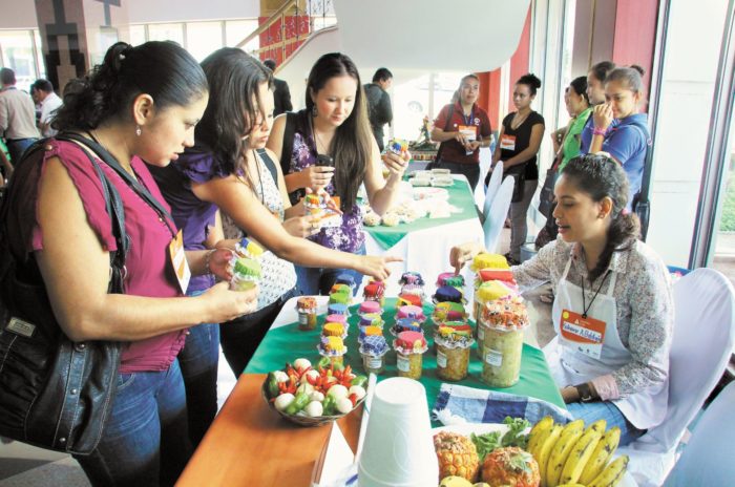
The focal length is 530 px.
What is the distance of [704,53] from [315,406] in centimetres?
339

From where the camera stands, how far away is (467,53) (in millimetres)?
7332

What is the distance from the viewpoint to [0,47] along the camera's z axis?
12.1 meters

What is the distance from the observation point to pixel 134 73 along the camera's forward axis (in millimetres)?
1096

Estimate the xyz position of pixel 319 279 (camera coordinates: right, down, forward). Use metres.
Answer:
(-0.20, 0.15, 2.25)

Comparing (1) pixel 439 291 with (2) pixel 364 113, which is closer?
(1) pixel 439 291

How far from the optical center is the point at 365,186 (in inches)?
99.0

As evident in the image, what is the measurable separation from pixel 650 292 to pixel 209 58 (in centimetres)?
147

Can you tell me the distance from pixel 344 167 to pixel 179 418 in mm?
1305

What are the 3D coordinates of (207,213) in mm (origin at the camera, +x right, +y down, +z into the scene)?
(-505, -94, 1665)

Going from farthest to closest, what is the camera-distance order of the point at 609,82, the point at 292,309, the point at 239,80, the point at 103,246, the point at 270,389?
1. the point at 609,82
2. the point at 292,309
3. the point at 239,80
4. the point at 270,389
5. the point at 103,246

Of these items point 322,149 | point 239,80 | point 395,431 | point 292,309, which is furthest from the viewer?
point 322,149

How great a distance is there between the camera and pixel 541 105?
312 inches

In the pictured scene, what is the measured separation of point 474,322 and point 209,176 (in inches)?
36.8

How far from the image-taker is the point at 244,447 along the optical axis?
1136 millimetres

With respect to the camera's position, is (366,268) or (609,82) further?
(609,82)

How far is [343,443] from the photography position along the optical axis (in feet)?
3.58

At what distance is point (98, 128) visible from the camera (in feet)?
3.65

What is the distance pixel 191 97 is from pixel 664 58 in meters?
3.35

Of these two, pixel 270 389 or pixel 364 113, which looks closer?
pixel 270 389

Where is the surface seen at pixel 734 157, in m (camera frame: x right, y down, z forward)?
(2.16, -0.50, 3.11)

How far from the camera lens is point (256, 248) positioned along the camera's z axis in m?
1.29

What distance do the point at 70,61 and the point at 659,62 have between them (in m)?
5.93
